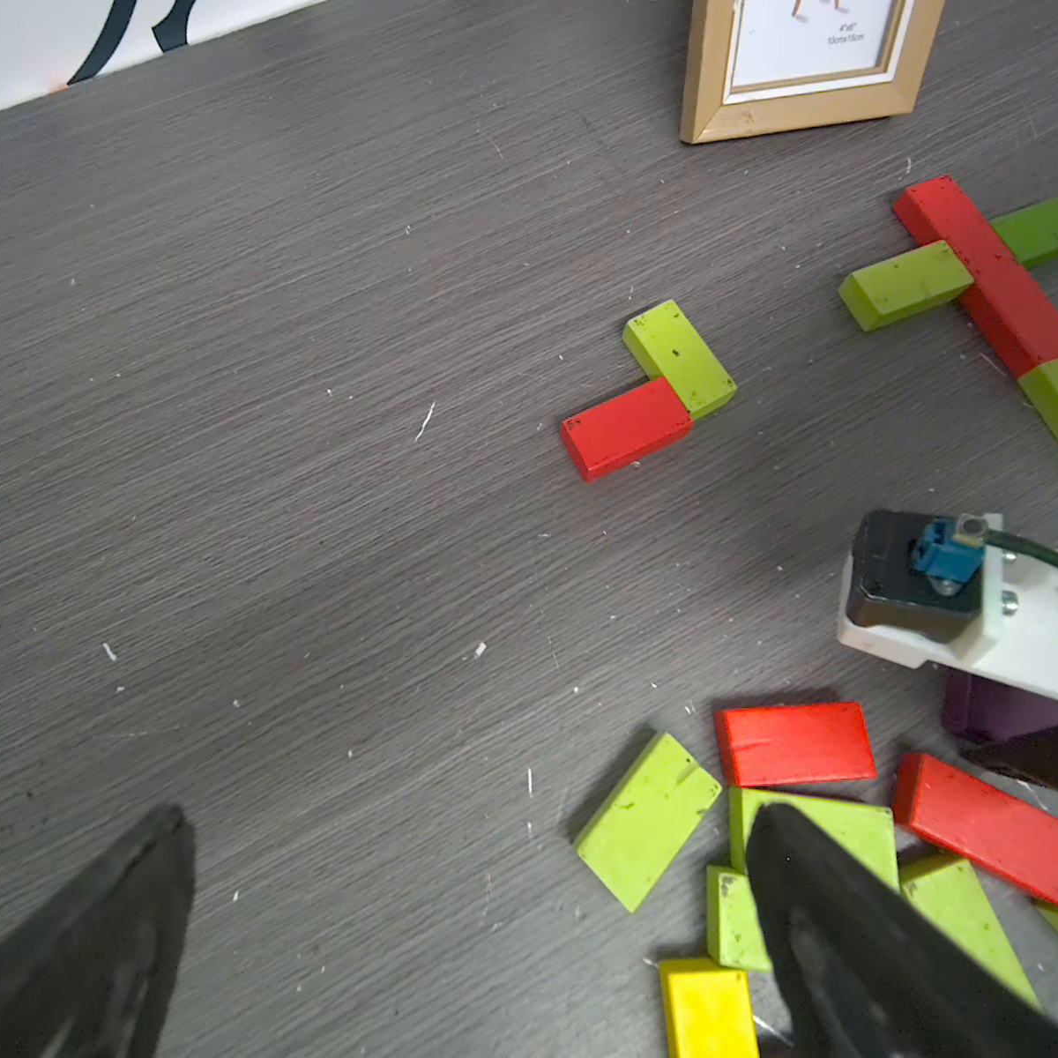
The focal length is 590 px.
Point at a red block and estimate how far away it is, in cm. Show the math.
Location: (965, 817)
Edges: (970, 860), (1003, 792)
Span in pixels = sqrt((1003 - 970)^2 + (860 - 792)^2) = 76 px
Physical span: about 2.9 cm
Distance = focal length * physical span / span in pixels = 590 * 2.9 / 76 = 22.5 cm
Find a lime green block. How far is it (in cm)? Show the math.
Location: (630, 843)
Edges: (601, 880), (693, 759)
Span in pixels = sqrt((693 - 601)^2 + (880 - 759)^2) = 152 px
Physical span: about 5.8 cm
Distance = focal length * physical span / span in pixels = 590 * 5.8 / 152 = 22.5 cm
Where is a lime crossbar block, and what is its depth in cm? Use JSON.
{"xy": [860, 824], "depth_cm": 23.5}
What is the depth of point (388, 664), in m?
0.28
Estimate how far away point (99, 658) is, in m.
0.28
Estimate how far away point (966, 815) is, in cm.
23.5
